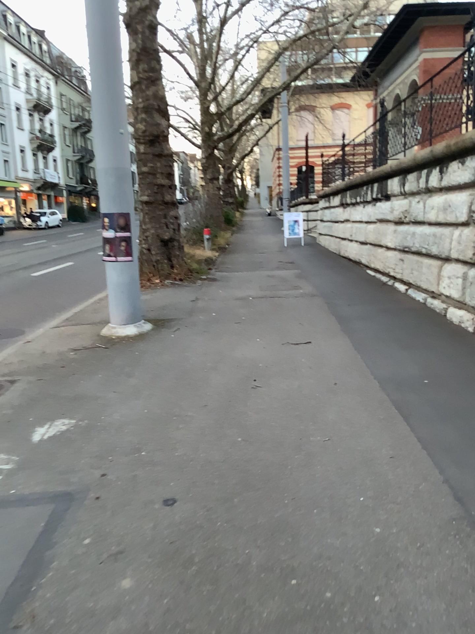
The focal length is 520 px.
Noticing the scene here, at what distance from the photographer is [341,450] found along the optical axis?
3.22m

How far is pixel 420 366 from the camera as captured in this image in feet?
15.0

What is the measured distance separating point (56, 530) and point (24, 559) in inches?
9.0

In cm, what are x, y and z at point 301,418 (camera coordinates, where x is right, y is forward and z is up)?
(47, 372, -77)

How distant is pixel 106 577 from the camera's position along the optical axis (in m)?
2.25

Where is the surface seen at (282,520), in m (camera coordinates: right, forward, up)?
(0.22, 2.56, -1.03)

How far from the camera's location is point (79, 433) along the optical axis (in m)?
3.69

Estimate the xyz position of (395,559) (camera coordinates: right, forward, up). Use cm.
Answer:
(68, 224, -107)

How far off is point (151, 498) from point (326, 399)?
1.70 m

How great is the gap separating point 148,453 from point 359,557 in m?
1.54

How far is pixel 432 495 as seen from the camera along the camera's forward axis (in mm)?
2688

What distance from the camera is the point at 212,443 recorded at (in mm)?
3428

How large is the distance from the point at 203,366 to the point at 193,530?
243 cm

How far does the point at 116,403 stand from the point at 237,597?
2335 millimetres

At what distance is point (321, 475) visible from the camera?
2.96m

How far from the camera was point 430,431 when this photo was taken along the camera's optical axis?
338 cm

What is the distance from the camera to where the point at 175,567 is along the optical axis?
2283mm
